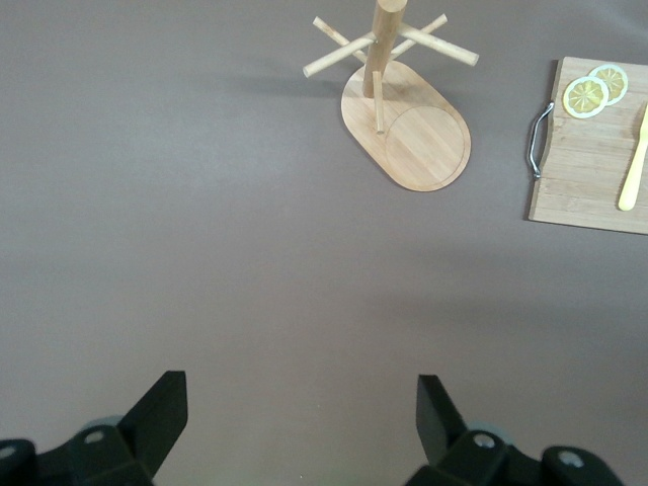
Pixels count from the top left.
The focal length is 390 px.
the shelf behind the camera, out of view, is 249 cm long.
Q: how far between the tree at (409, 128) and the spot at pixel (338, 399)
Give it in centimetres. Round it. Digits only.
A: 45
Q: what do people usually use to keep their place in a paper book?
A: a bookmark
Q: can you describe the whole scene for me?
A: a plain grey surface has a wooden stand with several pegs near the top, and nothing is hanging on it. to the right there's a wooden board with a metal handle, two lemon slices and a light-coloured knife on it. two black gripper fingers come in from the bottom edge.
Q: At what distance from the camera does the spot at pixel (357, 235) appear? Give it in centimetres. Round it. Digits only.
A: 62
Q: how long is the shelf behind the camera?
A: 249 cm
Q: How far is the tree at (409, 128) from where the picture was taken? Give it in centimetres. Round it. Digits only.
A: 59
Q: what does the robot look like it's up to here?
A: unclear, the gripper is open and empty
